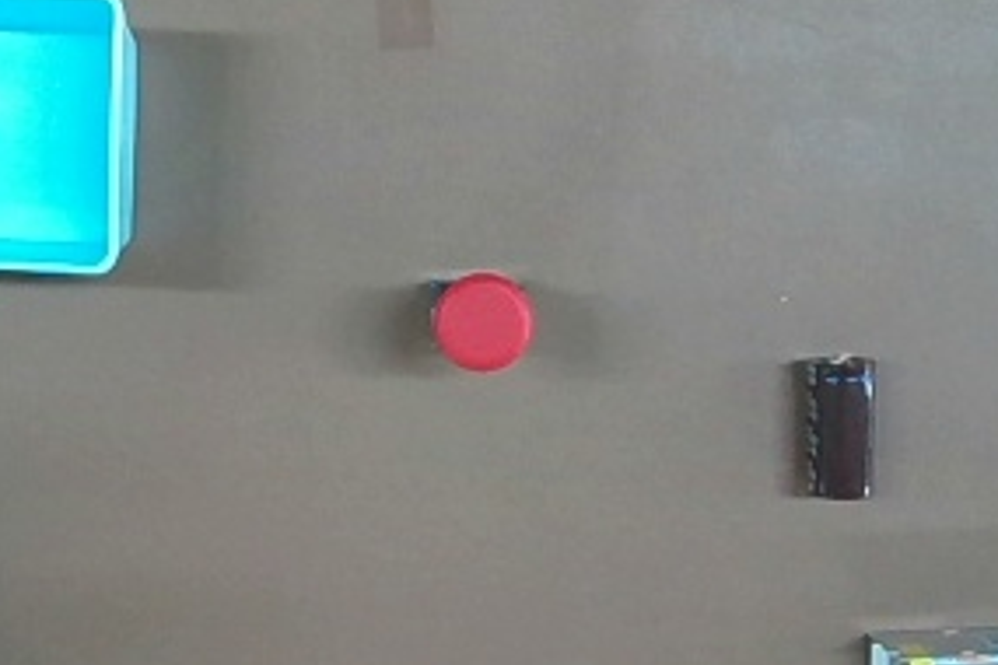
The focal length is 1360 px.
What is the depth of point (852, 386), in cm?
58.9
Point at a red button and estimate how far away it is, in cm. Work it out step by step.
Pixel: (481, 316)
Opposite edges: (435, 323), (534, 323)
Apparent size = 534 - 435 = 99 px
Actual size: about 3.8 cm
Distance = focal length * actual size / apparent size = 1360 * 3.8 / 99 = 52.2 cm
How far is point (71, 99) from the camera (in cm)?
58.5
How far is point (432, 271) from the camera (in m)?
0.601
